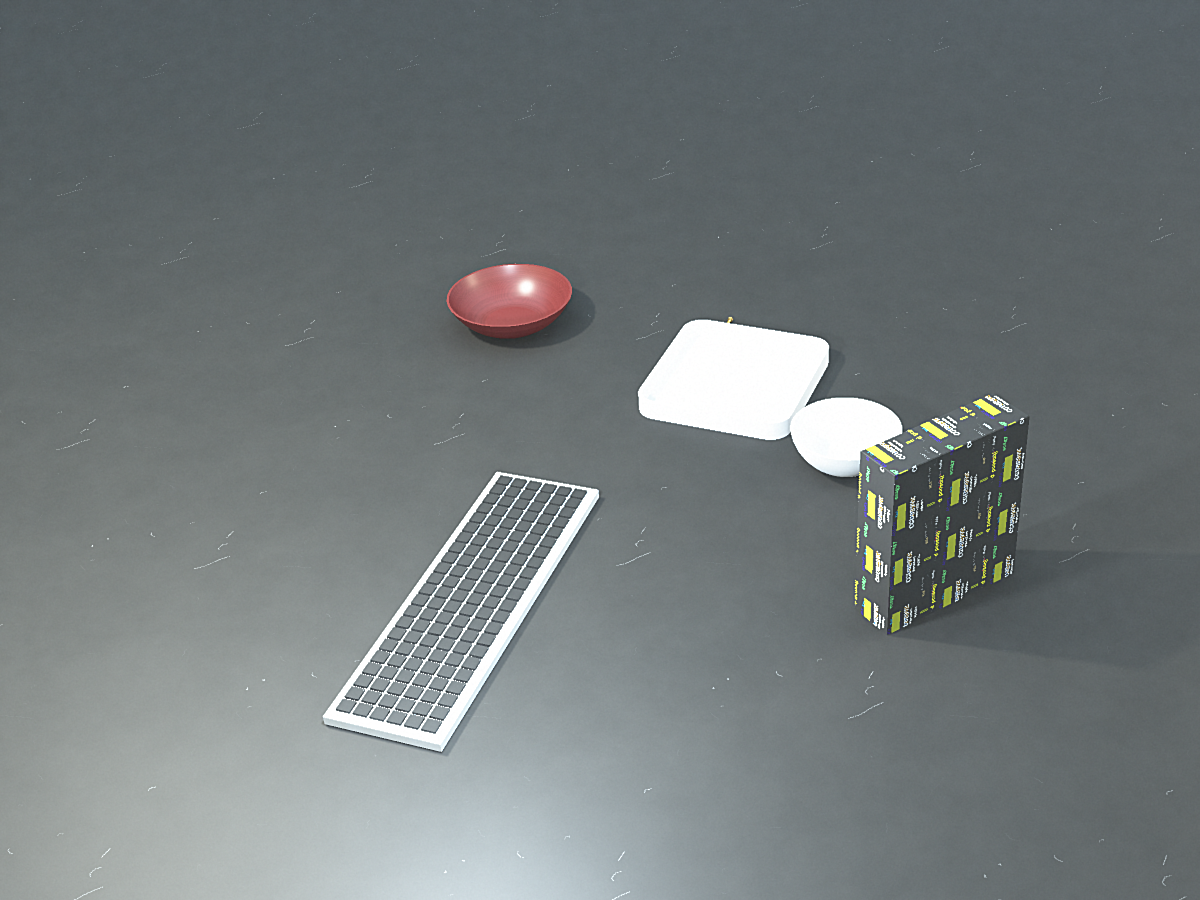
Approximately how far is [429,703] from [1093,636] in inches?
26.85

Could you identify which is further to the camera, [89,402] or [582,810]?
[89,402]

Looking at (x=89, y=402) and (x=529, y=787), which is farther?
(x=89, y=402)

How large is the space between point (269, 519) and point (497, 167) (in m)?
0.946

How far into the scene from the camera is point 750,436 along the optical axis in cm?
207.1

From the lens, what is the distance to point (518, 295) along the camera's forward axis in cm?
236.7

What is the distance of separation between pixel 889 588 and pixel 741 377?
52.1 cm

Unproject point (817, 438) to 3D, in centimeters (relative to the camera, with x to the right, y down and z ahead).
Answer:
(26.1, -1.4, 203.5)

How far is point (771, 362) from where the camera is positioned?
2.200 metres

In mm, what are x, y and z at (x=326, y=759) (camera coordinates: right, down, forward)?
(-268, 304, 1661)

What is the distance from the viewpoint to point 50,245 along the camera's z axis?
260.4 centimetres

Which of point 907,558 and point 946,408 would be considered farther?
point 946,408

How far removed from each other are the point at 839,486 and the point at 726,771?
0.475 m

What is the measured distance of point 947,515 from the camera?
171.7cm

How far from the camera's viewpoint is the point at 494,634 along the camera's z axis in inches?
69.91

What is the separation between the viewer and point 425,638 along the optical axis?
5.820 feet

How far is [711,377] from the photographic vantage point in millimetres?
2180
